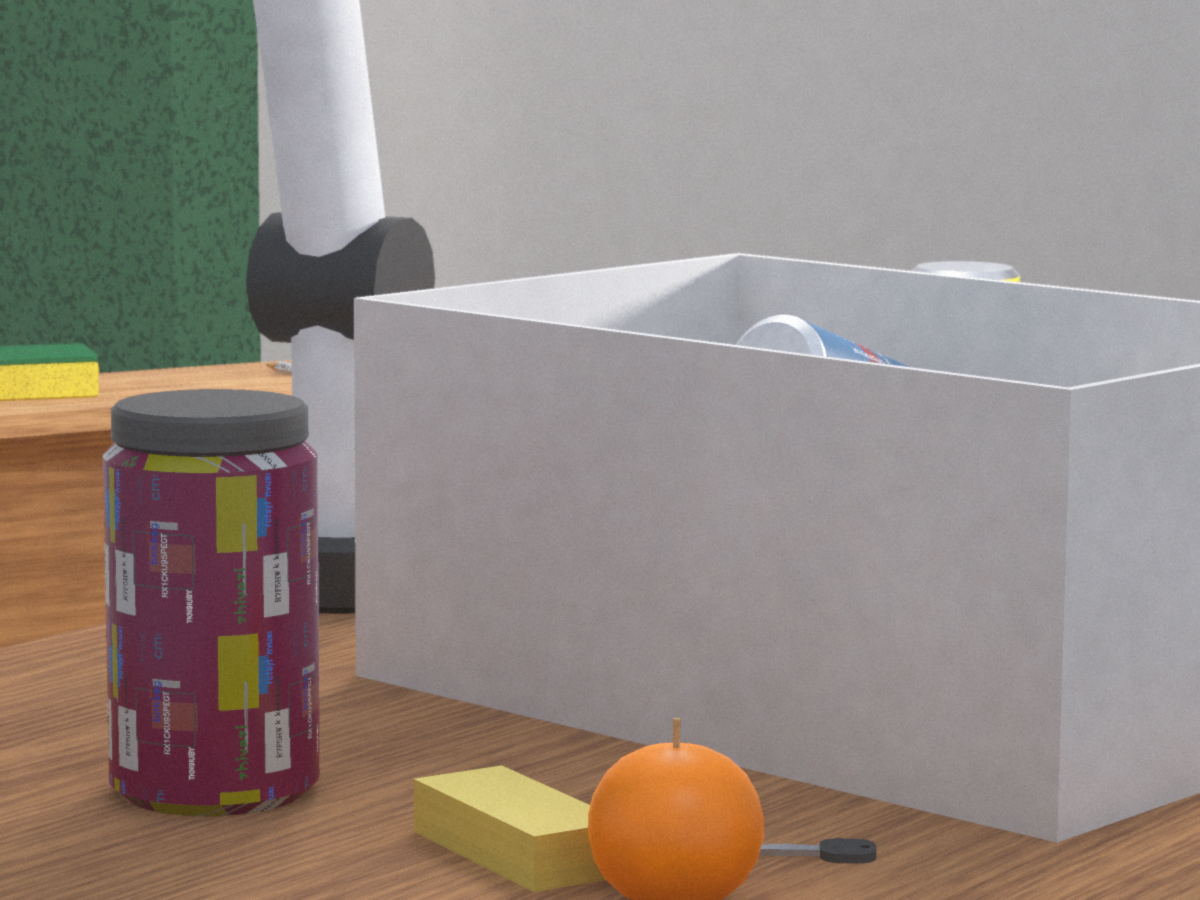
> Guess how far the jar at (211, 601) is from the lens. Measure in m.
Approx. 1.25m
> I'm checking: the key at (827, 850) further than 2m from the camera? Yes or no?
No
> how far away is the block at (508, 826) from the camera in this shot
Measure in m.
Approx. 1.19m
> Give me the direct distance from the block at (508, 826) to the key at (827, 850). Measure in m.
Approx. 0.12m
> Say whether point (658, 716) is located less than 0.6m from the camera that shot this. Yes or no?
No
